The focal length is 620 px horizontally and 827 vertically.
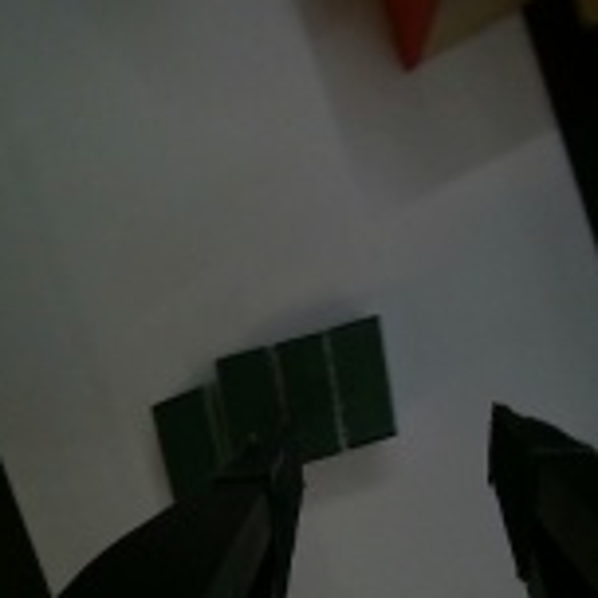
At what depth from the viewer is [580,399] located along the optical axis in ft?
0.924

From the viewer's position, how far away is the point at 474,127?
286 mm

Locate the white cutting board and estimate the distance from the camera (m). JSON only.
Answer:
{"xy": [88, 226], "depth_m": 0.285}

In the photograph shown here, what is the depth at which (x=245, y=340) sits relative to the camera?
0.283 m

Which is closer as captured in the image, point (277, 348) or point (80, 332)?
point (277, 348)

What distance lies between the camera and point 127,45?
0.288 meters

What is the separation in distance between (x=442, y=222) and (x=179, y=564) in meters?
0.223

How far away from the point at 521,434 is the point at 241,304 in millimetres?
179

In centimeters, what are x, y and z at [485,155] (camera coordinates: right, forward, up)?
(8.7, 28.6, 5.0)

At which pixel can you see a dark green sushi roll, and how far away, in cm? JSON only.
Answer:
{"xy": [277, 407], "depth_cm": 23.8}

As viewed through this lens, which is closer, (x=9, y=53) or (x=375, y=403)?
(x=375, y=403)

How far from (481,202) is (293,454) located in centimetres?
18.2

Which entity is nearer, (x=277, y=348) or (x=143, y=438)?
(x=277, y=348)

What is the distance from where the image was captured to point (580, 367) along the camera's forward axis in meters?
0.282

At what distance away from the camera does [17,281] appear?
0.285 m

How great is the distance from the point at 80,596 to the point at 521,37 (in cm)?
27.5

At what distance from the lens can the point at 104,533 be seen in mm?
281

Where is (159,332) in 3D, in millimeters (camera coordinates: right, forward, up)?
(-62, 283, -12)

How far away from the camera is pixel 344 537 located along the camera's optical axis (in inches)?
11.03
